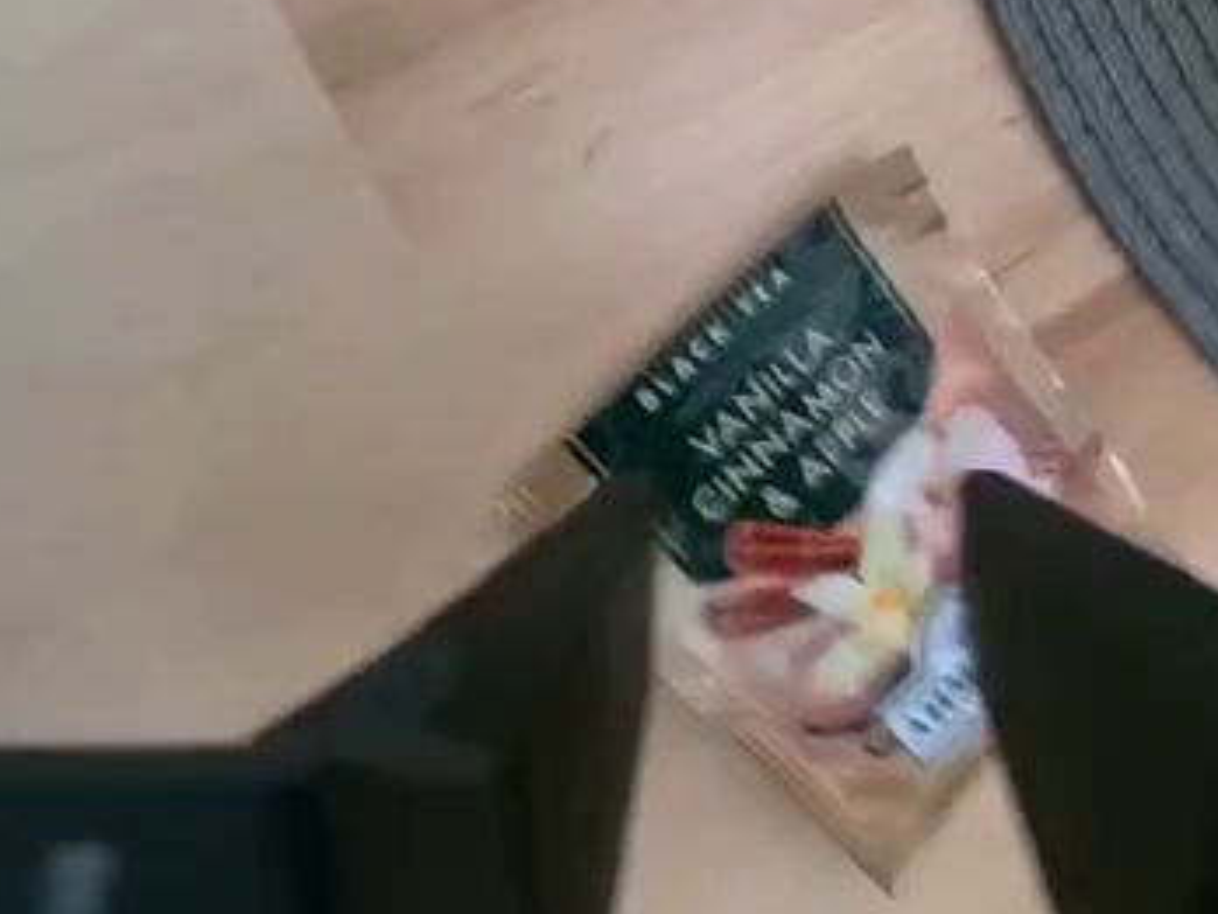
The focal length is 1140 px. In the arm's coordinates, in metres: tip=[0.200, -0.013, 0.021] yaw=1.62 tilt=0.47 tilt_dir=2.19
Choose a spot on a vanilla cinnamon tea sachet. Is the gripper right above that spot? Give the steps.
Vanilla cinnamon tea sachet: at (810, 506)
Spot straight below the gripper: (707, 473)
Error right in the picture: about 0.014 m
Error up in the picture: about -0.005 m
Picture right, in the arm's axes = (cos(yaw), sin(yaw)) = (cos(1.62), sin(1.62)) = (-0.049, 0.999)
Picture up, in the arm's axes = (-sin(yaw), cos(yaw)) = (-0.999, -0.049)
Move = error right * picture right + error up * picture up = 0.014 * (-0.049, 0.999) + (-0.005) * (-0.999, -0.049) = (0.004, 0.014) m
Target = tip + move = (0.200, -0.013) + (0.004, 0.014) = (0.204, 0.001) m
Length of the move = sqrt(0.004^2 + 0.014^2) = 0.015 m
Lined up (within 0.02 m)? 0.015 < 0.02, so yes
